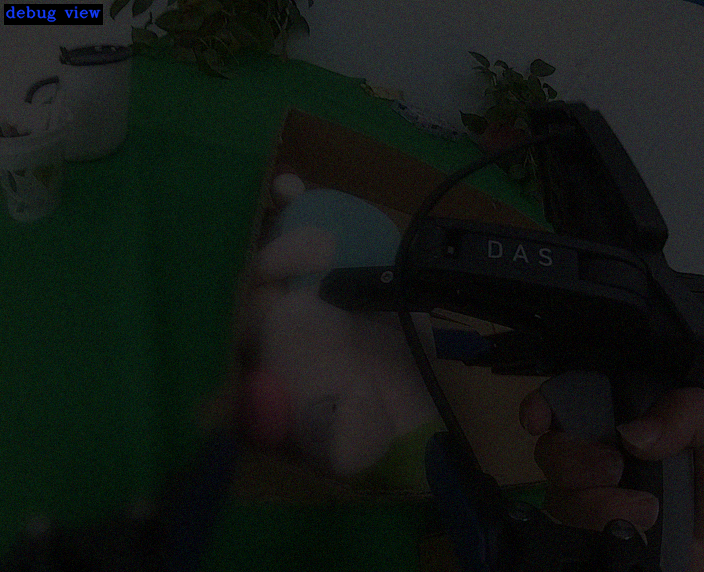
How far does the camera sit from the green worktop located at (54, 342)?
16.9 cm
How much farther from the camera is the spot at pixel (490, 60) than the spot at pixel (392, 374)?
78.7 cm
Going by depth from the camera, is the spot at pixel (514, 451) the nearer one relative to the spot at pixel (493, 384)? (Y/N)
Y
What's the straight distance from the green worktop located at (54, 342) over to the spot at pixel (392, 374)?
19.7 cm
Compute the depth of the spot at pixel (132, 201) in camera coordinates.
27.3 cm
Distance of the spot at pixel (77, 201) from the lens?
24.7 cm
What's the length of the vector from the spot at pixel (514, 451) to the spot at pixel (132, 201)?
39.5 cm
